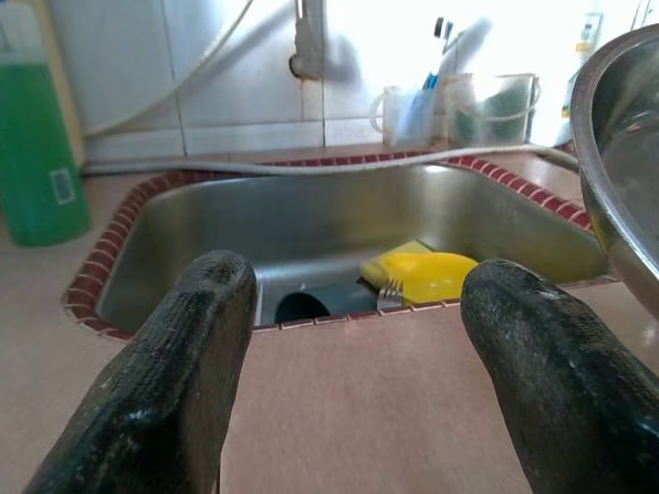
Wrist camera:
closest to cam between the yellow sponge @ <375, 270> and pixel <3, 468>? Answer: Pixel <3, 468>
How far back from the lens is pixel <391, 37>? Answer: 58.6 centimeters
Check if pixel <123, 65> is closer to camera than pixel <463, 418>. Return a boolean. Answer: False
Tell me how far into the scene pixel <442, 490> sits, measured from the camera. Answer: 16.4 centimeters
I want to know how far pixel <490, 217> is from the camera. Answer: 52.1 centimeters
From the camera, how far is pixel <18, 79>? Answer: 30.4 centimeters
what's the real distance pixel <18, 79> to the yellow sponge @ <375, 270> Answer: 40.1 centimeters
